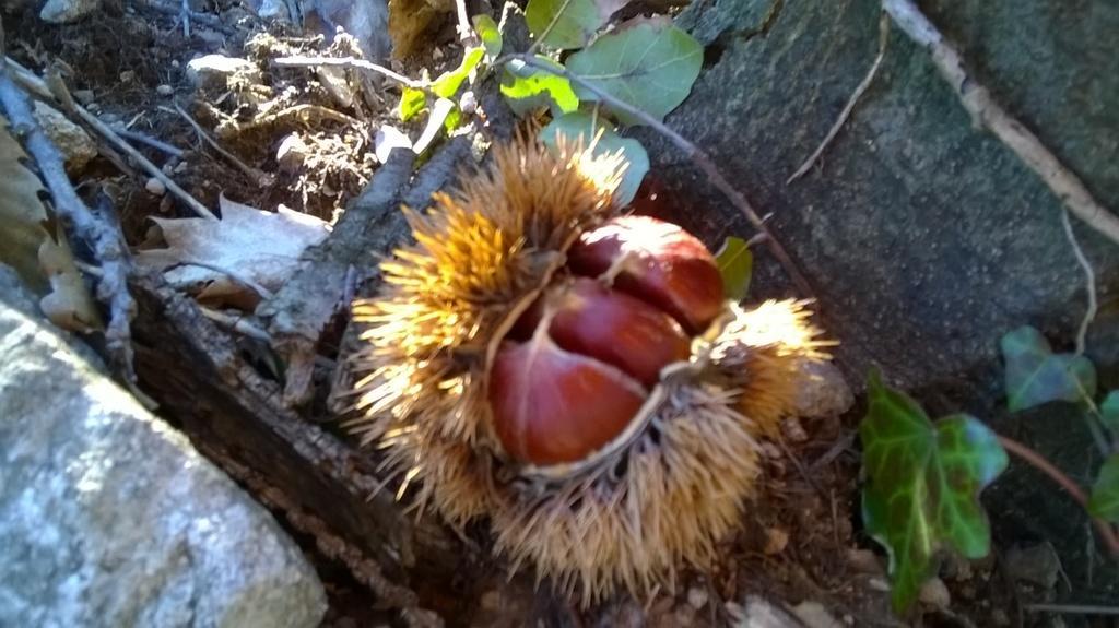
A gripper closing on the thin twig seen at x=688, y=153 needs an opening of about 0.003 m.
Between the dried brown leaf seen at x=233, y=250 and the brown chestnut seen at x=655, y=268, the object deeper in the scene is the dried brown leaf.
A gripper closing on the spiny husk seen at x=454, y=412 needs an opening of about 0.081 m.
